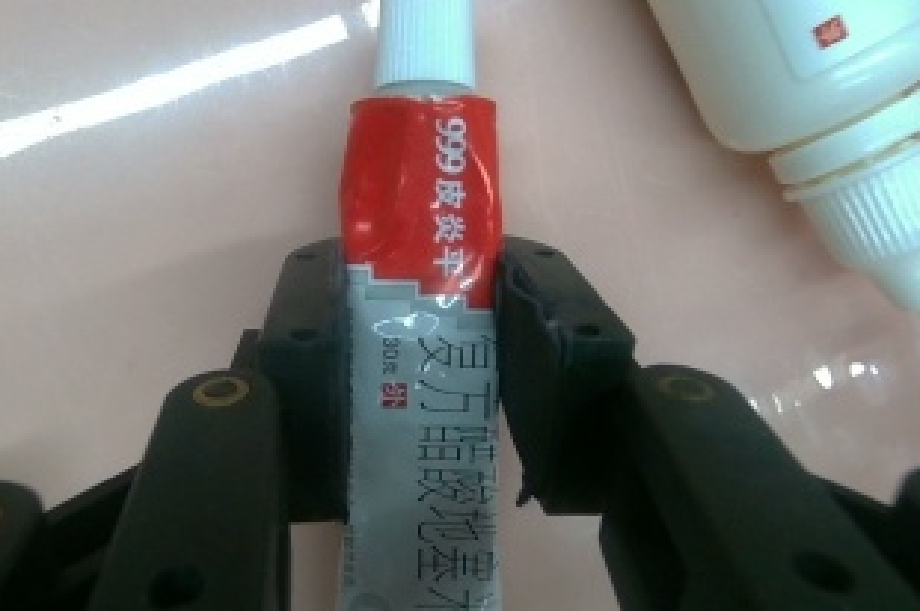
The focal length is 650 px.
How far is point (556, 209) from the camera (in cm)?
10.7
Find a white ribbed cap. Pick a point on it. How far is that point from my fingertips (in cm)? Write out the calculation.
Where the fingertips would meet: pixel (415, 308), depth ≈ 10.8 cm
White ribbed cap: pixel (411, 45), depth ≈ 8.5 cm
Forward = object depth - fingertip depth = 8.5 - 10.8 = -2.3 cm
Right of the fingertips ≈ -0.1 cm
Down from the fingertips ≈ -3.4 cm
Straight-line distance = sqrt(forward^2 + right^2 + down^2) = sqrt((-2.3)^2 + (-0.1)^2 + (-3.4)^2) = 4.1 cm
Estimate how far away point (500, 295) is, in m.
0.091
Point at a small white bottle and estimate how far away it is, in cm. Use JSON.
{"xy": [808, 54], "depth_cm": 8.0}
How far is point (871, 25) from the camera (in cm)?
7.8
